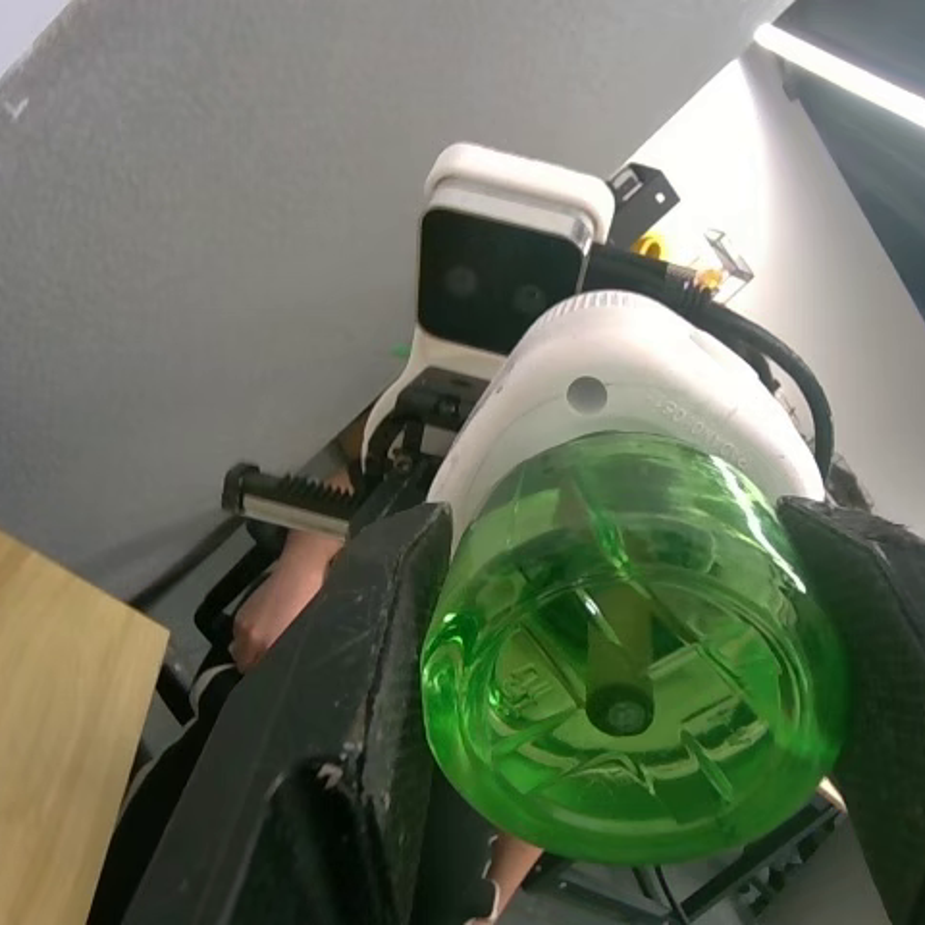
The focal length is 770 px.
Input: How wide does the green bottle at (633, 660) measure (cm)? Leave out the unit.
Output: 4.4
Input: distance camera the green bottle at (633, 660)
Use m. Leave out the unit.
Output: 0.080
